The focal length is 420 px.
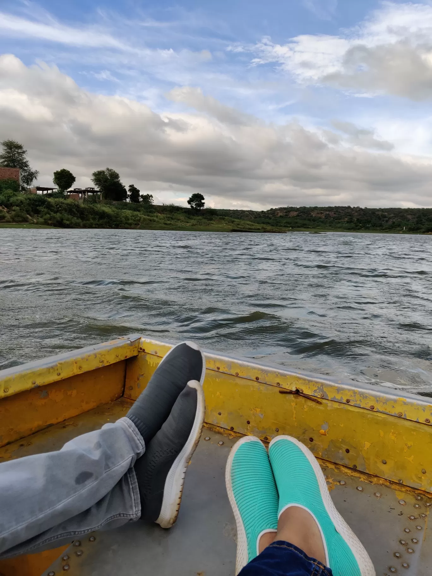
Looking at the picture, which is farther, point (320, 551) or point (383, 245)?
point (383, 245)

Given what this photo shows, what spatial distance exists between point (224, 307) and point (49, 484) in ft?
22.6

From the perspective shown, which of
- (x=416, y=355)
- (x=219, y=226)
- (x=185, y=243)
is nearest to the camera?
(x=416, y=355)

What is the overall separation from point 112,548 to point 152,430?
363 mm

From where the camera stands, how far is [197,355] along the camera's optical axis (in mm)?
1531

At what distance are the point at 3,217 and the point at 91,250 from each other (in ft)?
82.6

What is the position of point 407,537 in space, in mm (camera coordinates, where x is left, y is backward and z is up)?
(-606, -1324, -788)

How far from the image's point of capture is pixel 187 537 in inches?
52.3

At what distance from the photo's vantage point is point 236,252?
23047mm

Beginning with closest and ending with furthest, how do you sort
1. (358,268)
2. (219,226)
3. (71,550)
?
1. (71,550)
2. (358,268)
3. (219,226)

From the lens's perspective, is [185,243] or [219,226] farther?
[219,226]

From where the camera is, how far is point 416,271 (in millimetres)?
15953

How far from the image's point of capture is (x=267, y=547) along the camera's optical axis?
0.99 m

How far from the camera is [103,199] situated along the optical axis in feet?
236

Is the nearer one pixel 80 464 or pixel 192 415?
pixel 80 464

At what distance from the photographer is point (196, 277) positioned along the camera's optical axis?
12.1 meters

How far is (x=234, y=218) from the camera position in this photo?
68688mm

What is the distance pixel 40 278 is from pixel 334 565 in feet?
35.6

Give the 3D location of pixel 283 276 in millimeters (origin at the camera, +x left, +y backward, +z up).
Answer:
(-2086, -12906, 355)

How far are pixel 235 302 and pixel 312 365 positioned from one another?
12.2 ft

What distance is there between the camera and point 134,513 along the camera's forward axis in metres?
1.22

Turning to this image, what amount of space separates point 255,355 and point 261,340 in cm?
71

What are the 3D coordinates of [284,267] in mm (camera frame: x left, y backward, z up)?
(-2594, -15828, 793)
